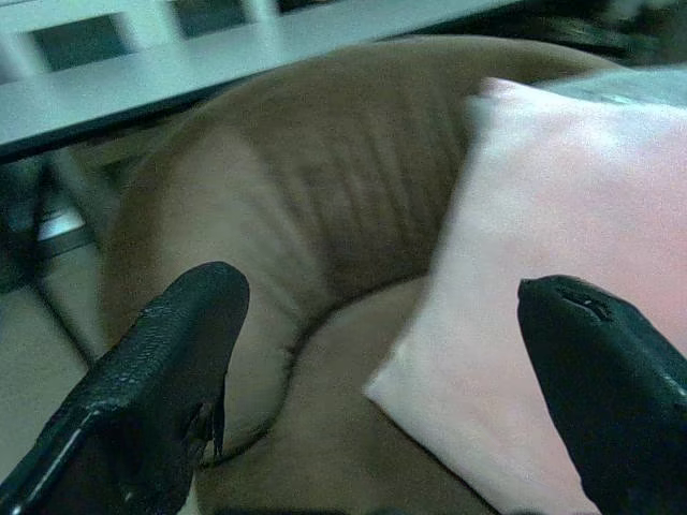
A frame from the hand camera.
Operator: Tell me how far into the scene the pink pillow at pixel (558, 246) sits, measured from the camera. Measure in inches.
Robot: 14.0 in
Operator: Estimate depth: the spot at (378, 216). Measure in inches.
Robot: 27.4 in
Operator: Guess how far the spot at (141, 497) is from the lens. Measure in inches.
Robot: 2.5 in
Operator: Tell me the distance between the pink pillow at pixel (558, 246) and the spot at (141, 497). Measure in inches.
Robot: 14.0 in
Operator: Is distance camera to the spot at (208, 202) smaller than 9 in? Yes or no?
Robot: No
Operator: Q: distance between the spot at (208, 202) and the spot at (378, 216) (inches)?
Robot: 10.4 in
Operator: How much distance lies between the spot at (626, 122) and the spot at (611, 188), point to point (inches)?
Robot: 2.4 in
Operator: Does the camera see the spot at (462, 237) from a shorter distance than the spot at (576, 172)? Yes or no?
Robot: No
